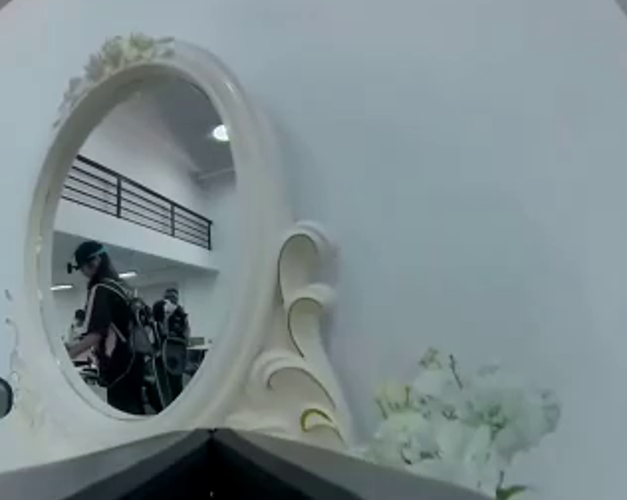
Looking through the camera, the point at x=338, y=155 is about 0.34 metres away.
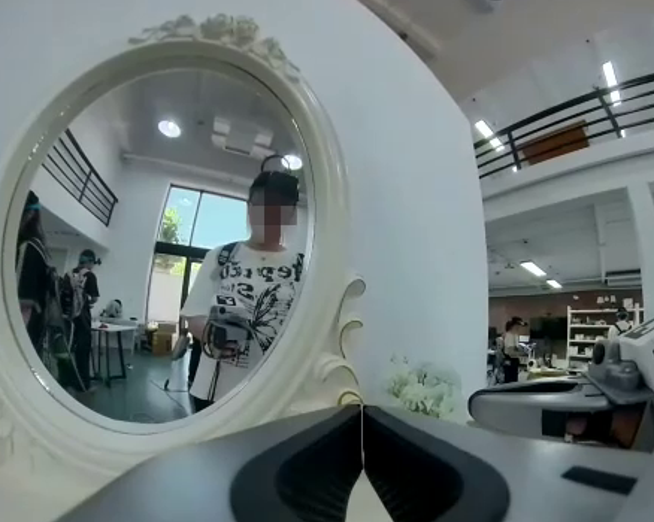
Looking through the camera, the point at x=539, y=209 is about 1.83 metres away.
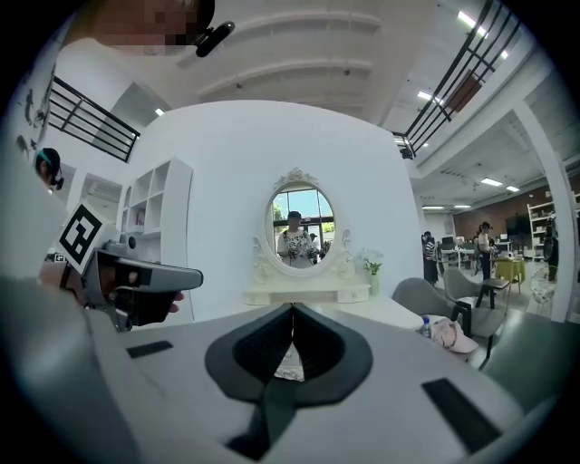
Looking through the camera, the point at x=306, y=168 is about 0.90 metres away.
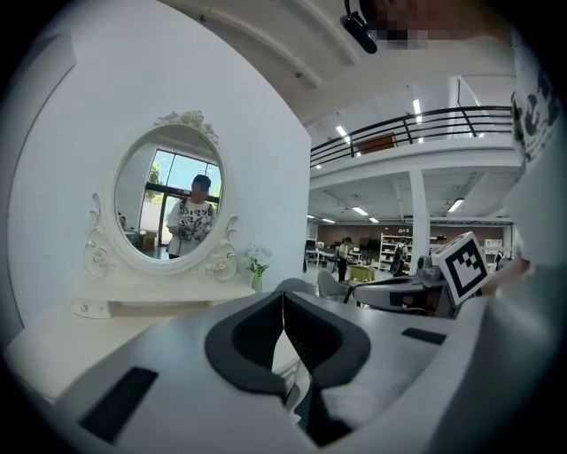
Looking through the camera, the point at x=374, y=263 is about 4.74 metres away.
